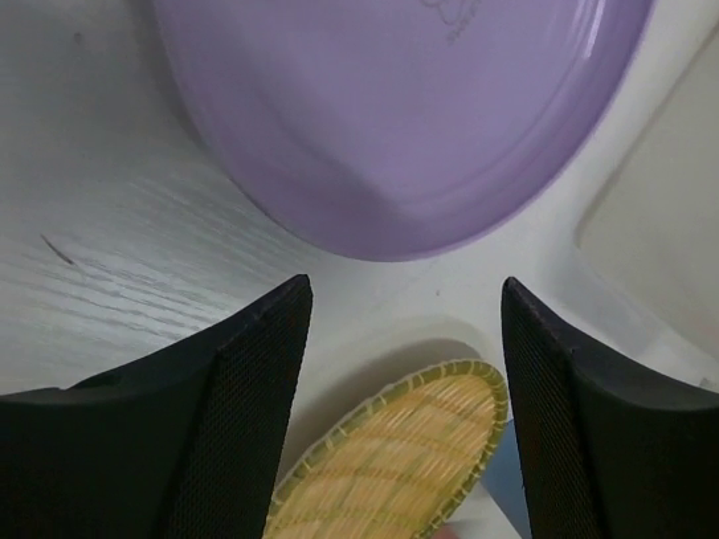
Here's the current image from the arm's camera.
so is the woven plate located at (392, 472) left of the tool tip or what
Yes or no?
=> yes
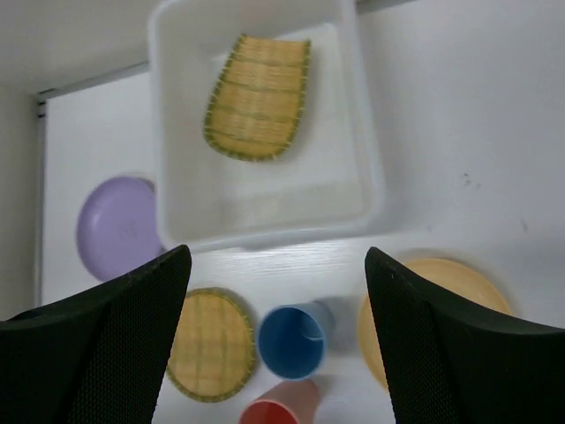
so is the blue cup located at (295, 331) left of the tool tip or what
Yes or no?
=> no
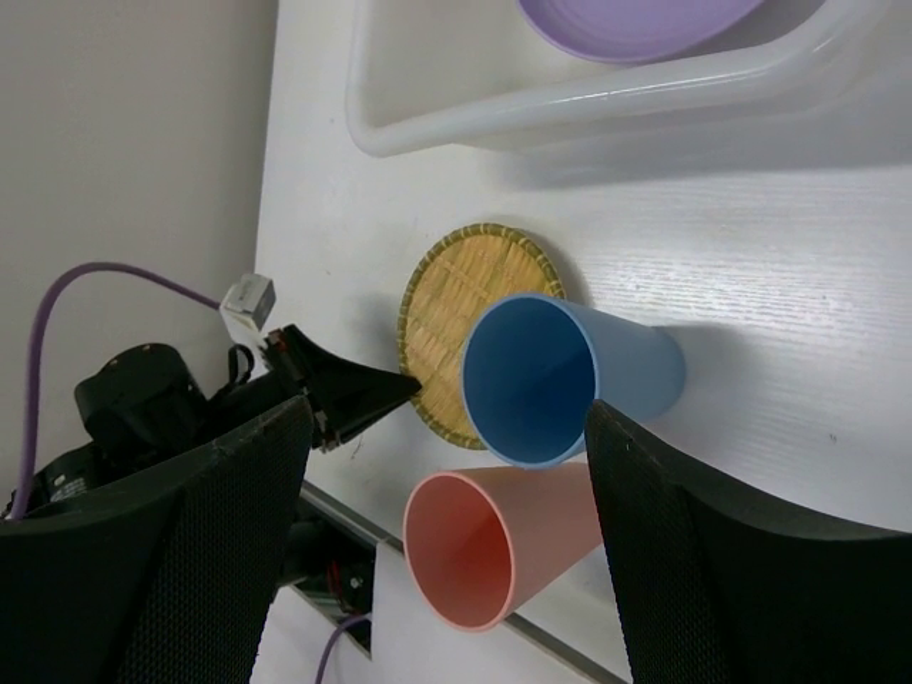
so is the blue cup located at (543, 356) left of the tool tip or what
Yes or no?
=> no
